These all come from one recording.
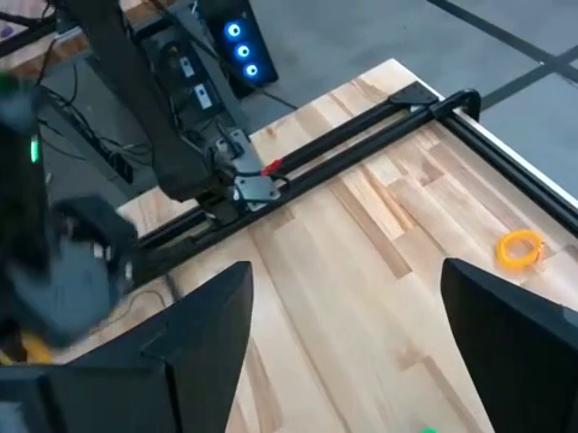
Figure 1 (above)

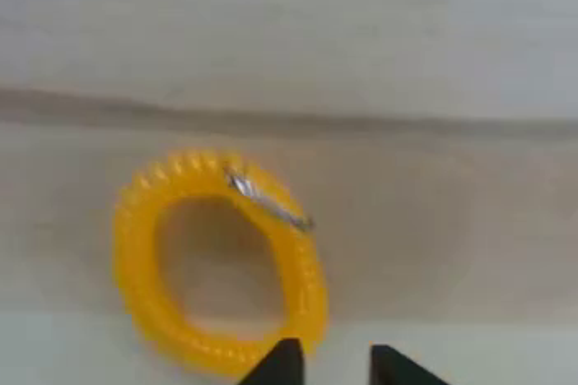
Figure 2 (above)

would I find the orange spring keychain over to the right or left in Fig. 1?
right

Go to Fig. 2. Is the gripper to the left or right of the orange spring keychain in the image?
right

